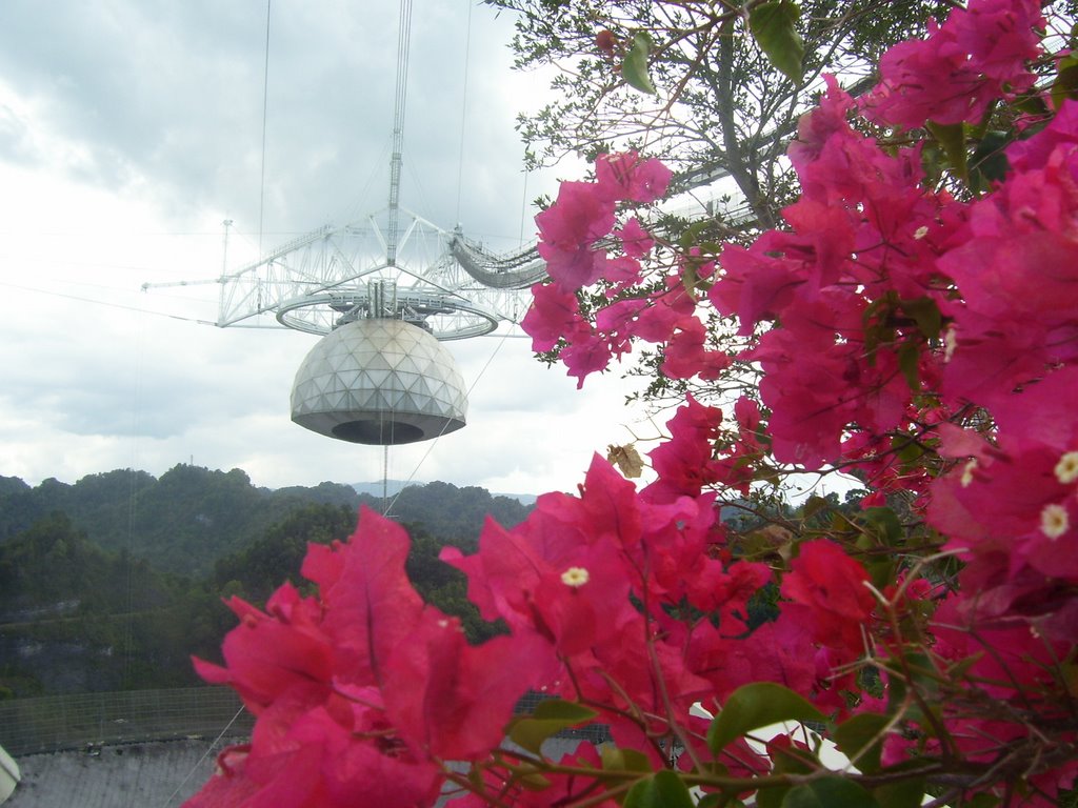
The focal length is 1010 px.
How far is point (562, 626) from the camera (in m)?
0.344
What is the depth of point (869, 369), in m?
0.406
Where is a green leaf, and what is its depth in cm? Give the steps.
Position in the image: (758, 712)
Opposite edges: (709, 728), (803, 699)
Apparent size = √((803 − 709)² + (728 − 699)²) = 98 px
Real size ≈ 3.4 cm
Distance = focal length × real size / apparent size = 1010 × 3.4 / 98 = 35.0 cm
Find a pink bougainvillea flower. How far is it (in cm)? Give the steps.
Position in the image: (830, 594)
Opposite edges: (806, 542), (857, 655)
Apparent size = √((857 − 806)² + (655 − 542)²) = 124 px
Real size ≈ 4.5 cm
Distance = focal length × real size / apparent size = 1010 × 4.5 / 124 = 36.7 cm
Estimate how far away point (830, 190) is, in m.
0.406
